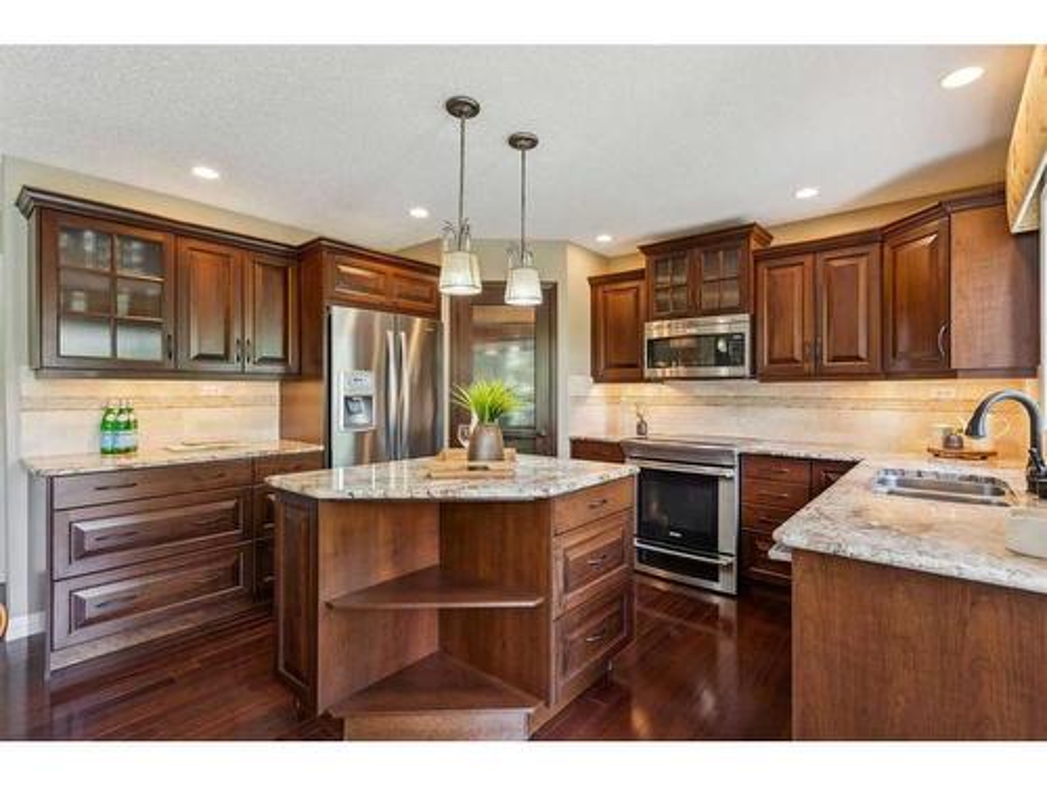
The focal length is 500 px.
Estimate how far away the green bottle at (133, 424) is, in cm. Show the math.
Opposite edges: (132, 403), (132, 452)
Physical size: about 28.6 cm
Size in pixels = 452 - 403 = 49 px
Distance = focal length * physical size / size in pixels = 500 * 28.6 / 49 = 291.8 cm
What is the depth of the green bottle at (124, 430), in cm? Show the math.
Opposite edges: (122, 401), (124, 453)
Physical size: about 30.1 cm
Size in pixels = sqrt((124 - 122)^2 + (453 - 401)^2) = 52 px
Distance = focal length * physical size / size in pixels = 500 * 30.1 / 52 = 289.4 cm
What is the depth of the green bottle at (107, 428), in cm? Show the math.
Opposite edges: (109, 401), (107, 455)
Physical size: about 30.3 cm
Size in pixels = sqrt((109 - 107)^2 + (455 - 401)^2) = 54 px
Distance = focal length * physical size / size in pixels = 500 * 30.3 / 54 = 280.6 cm
